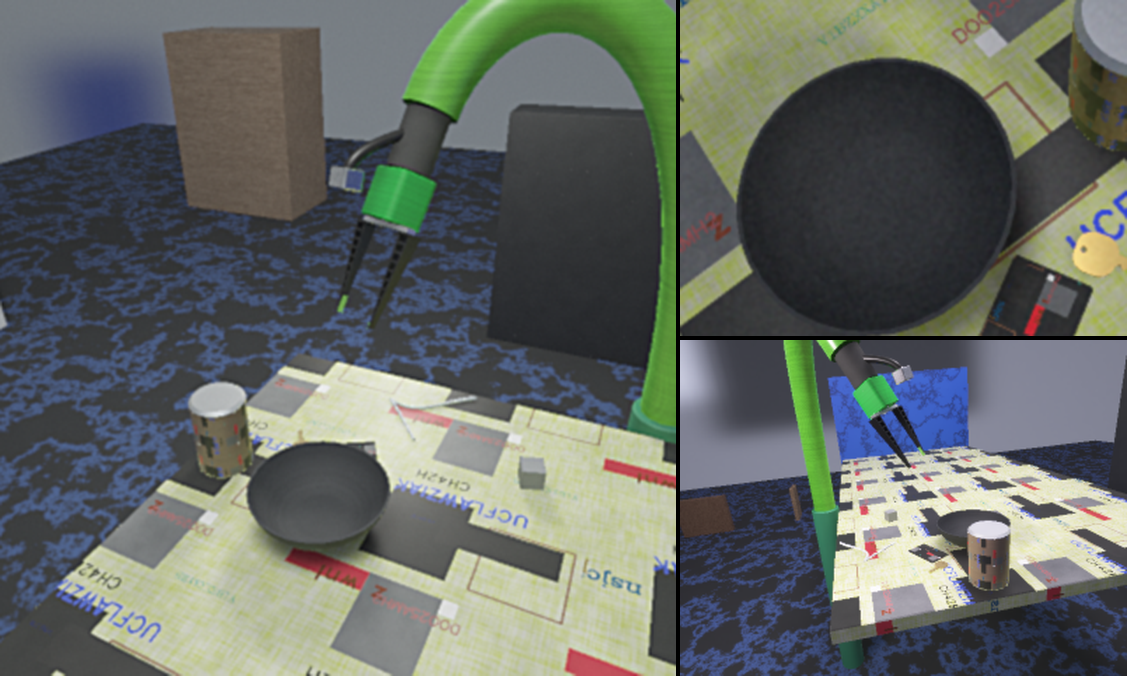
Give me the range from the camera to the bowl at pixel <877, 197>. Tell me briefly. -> Depth: 396mm.
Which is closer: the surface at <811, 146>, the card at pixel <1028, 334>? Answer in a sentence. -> That would be the card at pixel <1028, 334>.
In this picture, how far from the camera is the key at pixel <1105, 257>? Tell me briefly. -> About 346mm from the camera.
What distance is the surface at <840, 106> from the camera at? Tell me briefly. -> Somewhere near 398mm.
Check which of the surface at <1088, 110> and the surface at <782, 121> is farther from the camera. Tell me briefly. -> The surface at <782, 121>.
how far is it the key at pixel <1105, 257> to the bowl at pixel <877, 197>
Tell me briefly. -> Best guess: 156mm.
